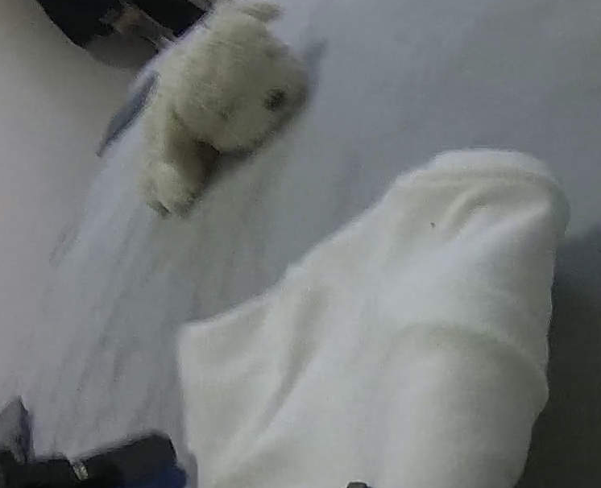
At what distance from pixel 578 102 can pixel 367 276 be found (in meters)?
0.151

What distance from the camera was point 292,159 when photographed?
1.594 ft

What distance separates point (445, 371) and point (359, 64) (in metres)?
0.412

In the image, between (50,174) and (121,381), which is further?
(50,174)

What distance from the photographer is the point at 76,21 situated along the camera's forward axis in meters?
2.210

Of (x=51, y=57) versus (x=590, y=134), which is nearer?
(x=590, y=134)

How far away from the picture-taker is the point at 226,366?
0.219m

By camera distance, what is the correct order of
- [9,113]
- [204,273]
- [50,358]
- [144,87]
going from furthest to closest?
[9,113] > [144,87] > [50,358] > [204,273]

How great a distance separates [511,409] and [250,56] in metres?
0.453

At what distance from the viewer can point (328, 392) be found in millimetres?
174

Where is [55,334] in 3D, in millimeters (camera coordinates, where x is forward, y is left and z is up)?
(854, 375, -119)

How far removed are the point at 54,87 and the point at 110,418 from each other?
6.444ft

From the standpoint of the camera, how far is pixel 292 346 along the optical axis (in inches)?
7.87

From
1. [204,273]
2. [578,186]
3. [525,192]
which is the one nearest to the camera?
[525,192]

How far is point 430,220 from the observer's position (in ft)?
0.603

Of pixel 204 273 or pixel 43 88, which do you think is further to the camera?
pixel 43 88

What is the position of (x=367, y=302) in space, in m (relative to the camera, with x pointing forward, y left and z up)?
(0.184, -0.021, -0.018)

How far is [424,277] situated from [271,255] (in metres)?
0.255

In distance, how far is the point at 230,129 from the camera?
0.555 m

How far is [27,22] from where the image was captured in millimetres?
2130

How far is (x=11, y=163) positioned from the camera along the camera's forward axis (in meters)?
1.894

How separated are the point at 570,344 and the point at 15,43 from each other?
7.819 ft

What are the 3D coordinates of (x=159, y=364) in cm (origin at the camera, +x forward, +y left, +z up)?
(46.3, 11.3, -9.0)
